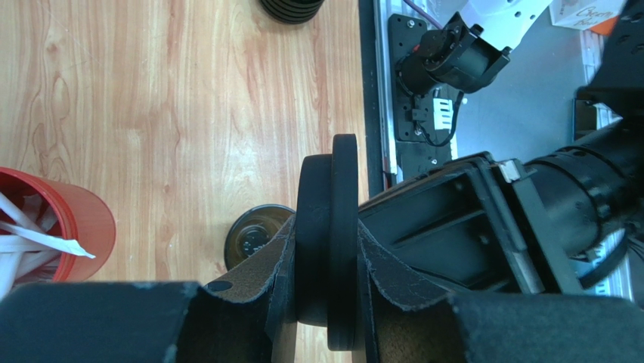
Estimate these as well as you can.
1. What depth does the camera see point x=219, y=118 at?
Depth: 398 mm.
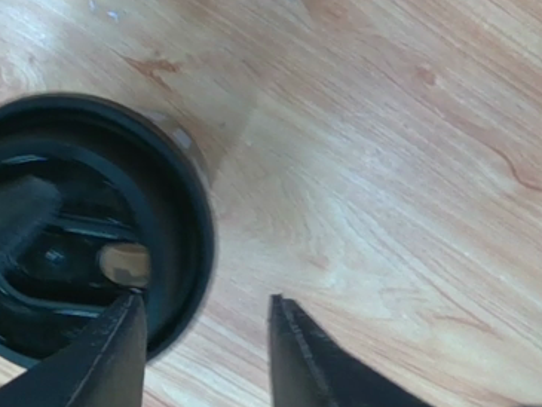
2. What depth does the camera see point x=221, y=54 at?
Depth: 271 mm.
